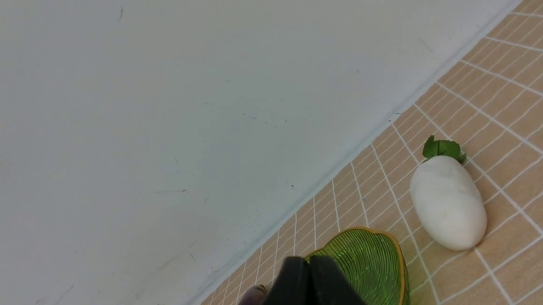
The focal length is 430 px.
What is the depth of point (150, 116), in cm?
74.7
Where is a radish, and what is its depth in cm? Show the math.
Position in the image: (444, 191)
Edge pixels: (413, 206), (473, 183)
Apparent size = √((473 - 413)² + (206 - 183)²) = 64 px
Actual size ≈ 5.5 cm
Depth = focal length · actual size / apparent size = 430 · 5.5 / 64 = 37.0 cm
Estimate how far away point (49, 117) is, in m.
0.743
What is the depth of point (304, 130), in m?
0.756
